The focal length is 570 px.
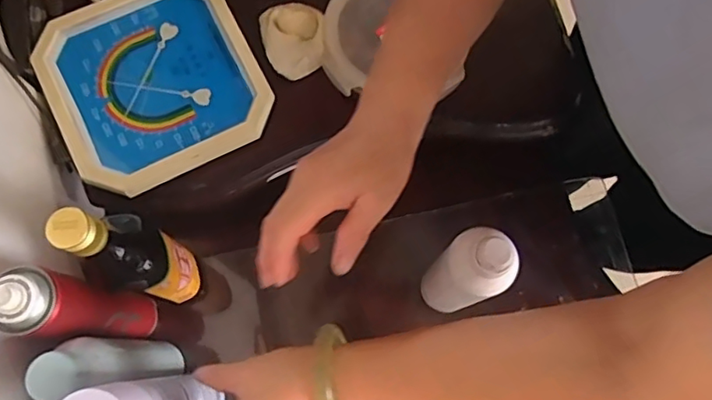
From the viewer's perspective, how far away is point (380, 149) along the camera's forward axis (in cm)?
39.3

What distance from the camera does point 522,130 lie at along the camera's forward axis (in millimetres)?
664

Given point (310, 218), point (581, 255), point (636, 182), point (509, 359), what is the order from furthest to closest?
point (636, 182), point (581, 255), point (310, 218), point (509, 359)

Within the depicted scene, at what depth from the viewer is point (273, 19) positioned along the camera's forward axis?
2.002 feet

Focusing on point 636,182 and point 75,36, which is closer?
point 75,36

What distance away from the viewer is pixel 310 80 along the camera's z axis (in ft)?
2.097

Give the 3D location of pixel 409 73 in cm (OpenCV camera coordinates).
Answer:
(3.8, -9.1, 40.7)

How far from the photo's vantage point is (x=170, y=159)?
586 mm

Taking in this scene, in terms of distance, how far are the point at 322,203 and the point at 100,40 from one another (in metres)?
0.396

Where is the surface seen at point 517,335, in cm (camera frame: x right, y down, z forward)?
(10.4, 8.8, 36.5)

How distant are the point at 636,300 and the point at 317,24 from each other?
42.9 centimetres

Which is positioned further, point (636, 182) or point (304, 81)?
point (636, 182)

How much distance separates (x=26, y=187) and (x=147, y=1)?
0.243m

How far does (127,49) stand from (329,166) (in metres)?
0.360

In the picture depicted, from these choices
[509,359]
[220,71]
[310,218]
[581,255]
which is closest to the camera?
[509,359]

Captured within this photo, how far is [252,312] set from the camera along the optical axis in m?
2.236

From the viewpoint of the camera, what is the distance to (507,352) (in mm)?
350

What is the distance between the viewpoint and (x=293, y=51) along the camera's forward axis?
1.976 ft

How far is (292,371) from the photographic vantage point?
0.409m

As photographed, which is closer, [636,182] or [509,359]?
[509,359]

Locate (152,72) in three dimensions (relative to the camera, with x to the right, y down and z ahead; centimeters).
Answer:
(-21.8, -13.7, 61.3)

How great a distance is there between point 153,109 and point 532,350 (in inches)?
17.86

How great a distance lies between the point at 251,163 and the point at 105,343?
0.235 meters
